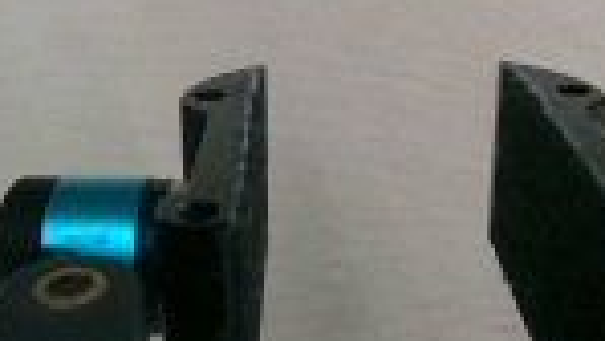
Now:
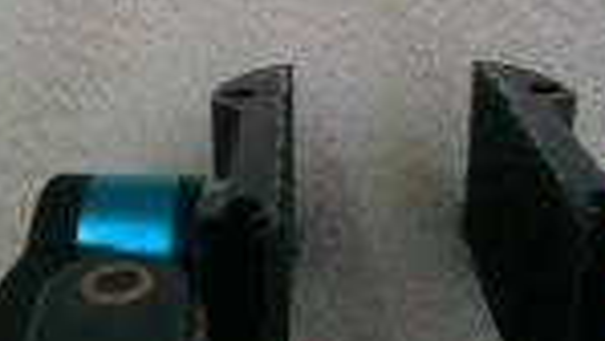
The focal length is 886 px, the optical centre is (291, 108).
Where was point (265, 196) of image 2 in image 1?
on the gripper
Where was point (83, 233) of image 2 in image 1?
on the gripper
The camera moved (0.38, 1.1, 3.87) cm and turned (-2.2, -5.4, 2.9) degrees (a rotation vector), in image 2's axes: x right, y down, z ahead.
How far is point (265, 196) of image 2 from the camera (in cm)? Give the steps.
In image 1: it moves with the camera, so can't triangulate
Depth by eye ~ 8.0 cm
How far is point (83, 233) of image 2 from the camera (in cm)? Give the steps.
In image 1: it moves with the camera, so can't triangulate
Depth by eye ~ 8.3 cm
